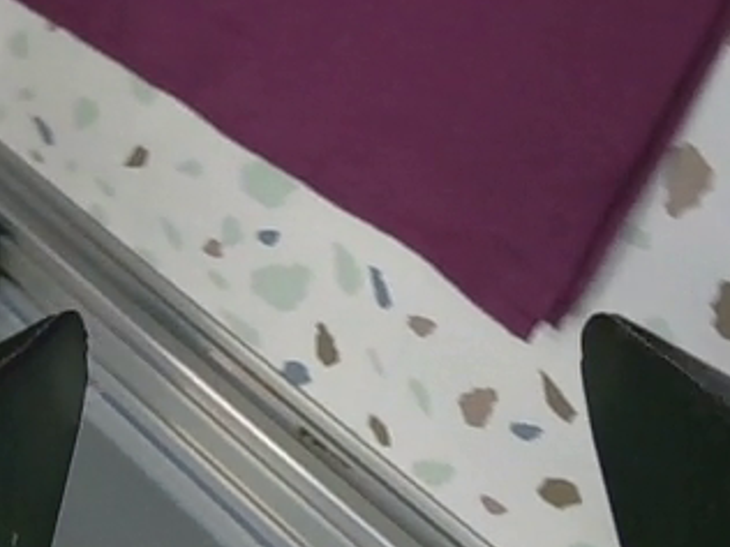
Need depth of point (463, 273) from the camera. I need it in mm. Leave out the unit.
291

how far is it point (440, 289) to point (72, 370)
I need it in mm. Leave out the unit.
183

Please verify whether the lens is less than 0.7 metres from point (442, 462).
yes

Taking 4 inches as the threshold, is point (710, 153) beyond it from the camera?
yes

